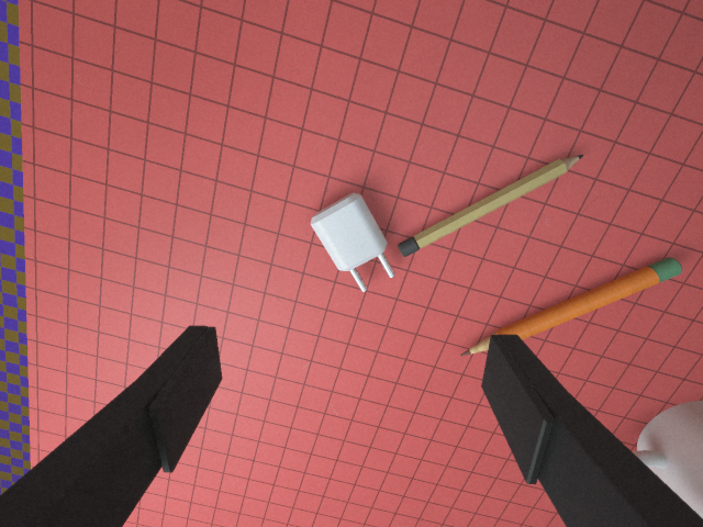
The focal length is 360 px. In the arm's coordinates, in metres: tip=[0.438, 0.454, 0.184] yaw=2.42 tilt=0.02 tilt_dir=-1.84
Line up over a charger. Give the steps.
Charger: pixel (350, 236)
Where the gripper would land: (356, 258)
Gap right in the picture ~ -0.003 m
Gap up in the picture ~ 0.013 m
Picture right, in the arm's axes = (cos(yaw), sin(yaw)) = (cos(2.42), sin(2.42)) = (-0.751, 0.661)
Picture up, in the arm's axes = (-sin(yaw), cos(yaw)) = (-0.661, -0.751)
Move = gap right * picture right + gap up * picture up = -0.003 * (-0.751, 0.661) + 0.013 * (-0.661, -0.751) = (-0.006, -0.012) m
Target = tip + move = (0.438, 0.454) + (-0.006, -0.012) = (0.432, 0.442) m
Distance to move = sqrt((-0.006)**2 + (-0.012)**2) = 0.013 m
Lined up before moving (within 0.02 m)? 0.013 < 0.02, so yes
